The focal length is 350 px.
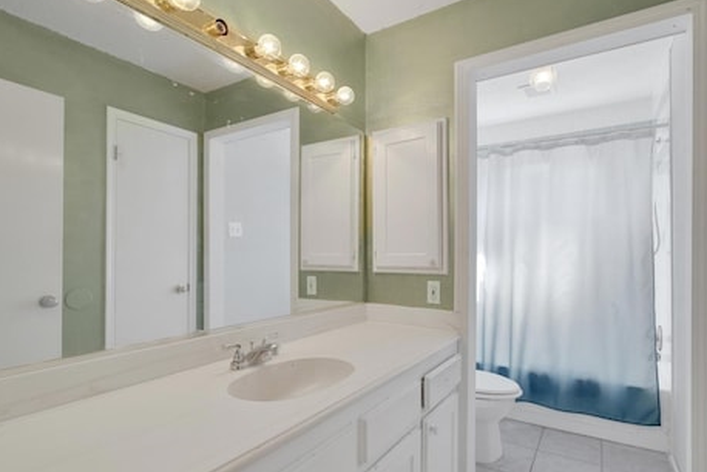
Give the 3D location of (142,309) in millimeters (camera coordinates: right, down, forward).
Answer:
(-595, 218, 1066)

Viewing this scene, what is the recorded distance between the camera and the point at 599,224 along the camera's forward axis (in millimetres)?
2167

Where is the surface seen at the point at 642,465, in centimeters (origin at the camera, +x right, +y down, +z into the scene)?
(163, 128, 170)

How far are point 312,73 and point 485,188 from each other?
159 cm

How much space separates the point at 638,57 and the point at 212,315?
2.44 metres

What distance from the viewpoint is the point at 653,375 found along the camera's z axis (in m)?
1.90

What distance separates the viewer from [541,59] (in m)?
1.50

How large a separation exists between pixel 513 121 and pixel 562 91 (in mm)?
495

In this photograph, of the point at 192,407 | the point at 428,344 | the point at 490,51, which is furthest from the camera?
the point at 490,51

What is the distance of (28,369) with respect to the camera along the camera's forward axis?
84 cm

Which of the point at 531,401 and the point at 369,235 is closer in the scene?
the point at 369,235

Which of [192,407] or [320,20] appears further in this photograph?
[320,20]

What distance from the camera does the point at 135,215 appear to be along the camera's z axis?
1.07 metres

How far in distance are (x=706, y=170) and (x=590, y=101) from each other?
4.84 feet

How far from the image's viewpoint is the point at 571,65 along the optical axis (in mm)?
1914

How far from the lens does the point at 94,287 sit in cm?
97

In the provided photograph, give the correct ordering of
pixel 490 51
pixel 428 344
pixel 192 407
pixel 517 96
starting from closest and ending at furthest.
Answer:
pixel 192 407
pixel 428 344
pixel 490 51
pixel 517 96

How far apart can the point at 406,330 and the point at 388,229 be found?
1.76 ft

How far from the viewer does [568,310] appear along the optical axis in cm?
221

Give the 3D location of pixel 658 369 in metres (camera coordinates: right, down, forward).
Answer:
(1.87, 0.82, 1.89)

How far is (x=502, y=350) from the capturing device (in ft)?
8.11

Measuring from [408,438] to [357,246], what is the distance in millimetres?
985

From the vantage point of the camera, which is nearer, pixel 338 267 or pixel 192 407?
pixel 192 407
